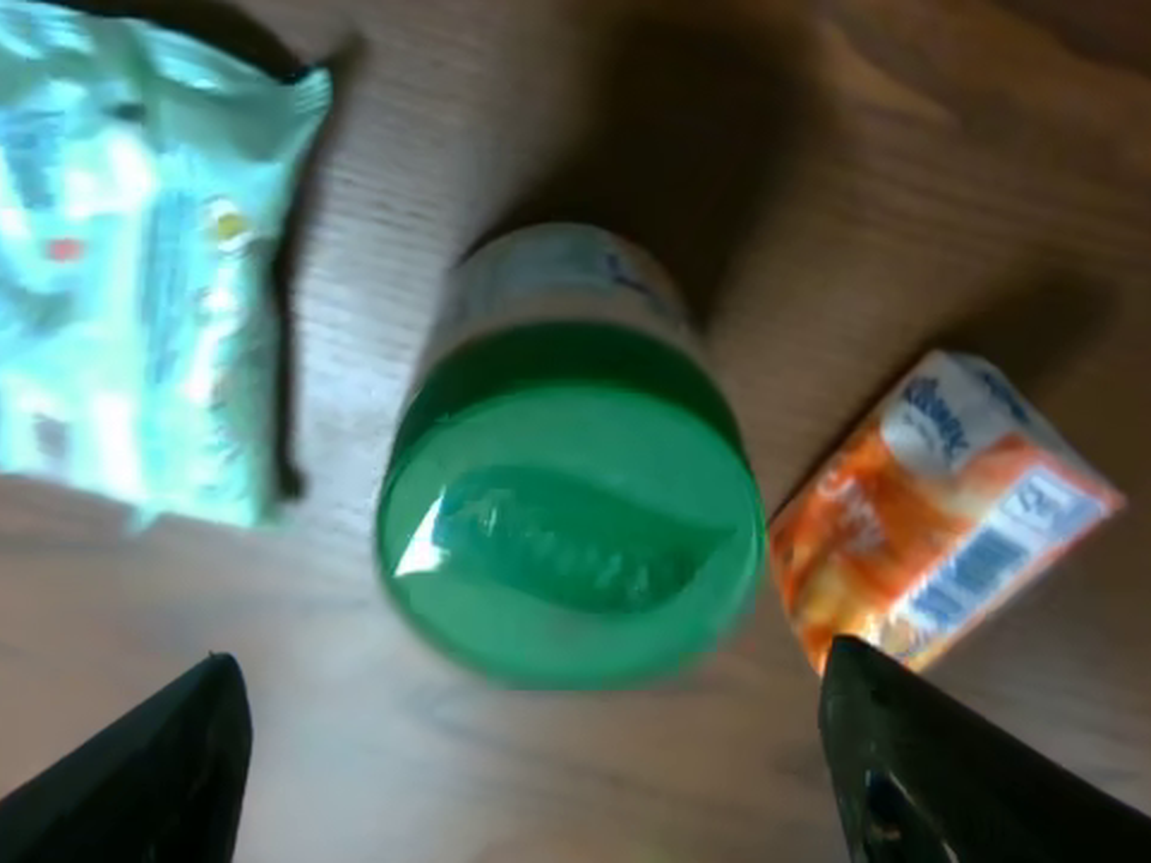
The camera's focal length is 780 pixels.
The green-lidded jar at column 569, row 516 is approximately 5.7 centimetres in width.
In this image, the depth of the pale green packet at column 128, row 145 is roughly 15.9 centimetres.
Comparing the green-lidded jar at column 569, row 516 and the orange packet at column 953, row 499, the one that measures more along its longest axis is the green-lidded jar.
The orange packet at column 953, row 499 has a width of 5.2 centimetres.
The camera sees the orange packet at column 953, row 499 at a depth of 16.7 centimetres.
